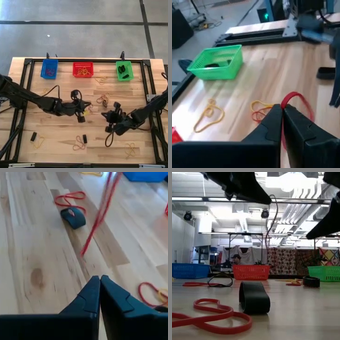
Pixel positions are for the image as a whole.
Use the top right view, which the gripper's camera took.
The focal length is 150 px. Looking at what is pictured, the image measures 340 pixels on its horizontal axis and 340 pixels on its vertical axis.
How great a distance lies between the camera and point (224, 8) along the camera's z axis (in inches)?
175.54

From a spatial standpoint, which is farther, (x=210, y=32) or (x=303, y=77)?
(x=210, y=32)

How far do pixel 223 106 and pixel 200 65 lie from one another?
0.195m

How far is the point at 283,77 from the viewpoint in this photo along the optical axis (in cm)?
40.4

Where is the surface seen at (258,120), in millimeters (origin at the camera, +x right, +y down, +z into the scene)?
(6, 79, 329)

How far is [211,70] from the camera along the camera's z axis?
452mm

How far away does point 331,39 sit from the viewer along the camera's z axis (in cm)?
19.9

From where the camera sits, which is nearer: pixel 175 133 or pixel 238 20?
pixel 175 133

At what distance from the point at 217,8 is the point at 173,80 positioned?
10.058 ft

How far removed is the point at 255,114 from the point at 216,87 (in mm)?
178

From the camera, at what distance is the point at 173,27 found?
10.565ft

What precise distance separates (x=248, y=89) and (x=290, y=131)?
339mm

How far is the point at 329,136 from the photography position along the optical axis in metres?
0.059

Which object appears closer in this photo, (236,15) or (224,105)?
(224,105)

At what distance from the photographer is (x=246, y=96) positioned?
0.398 meters

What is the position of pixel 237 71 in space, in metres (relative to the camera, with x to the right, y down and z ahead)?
(-0.057, -0.039, 0.484)

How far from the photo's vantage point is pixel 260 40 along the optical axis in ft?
1.826

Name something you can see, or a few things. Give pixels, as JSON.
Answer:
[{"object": "red rubber band", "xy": [297, 99]}]
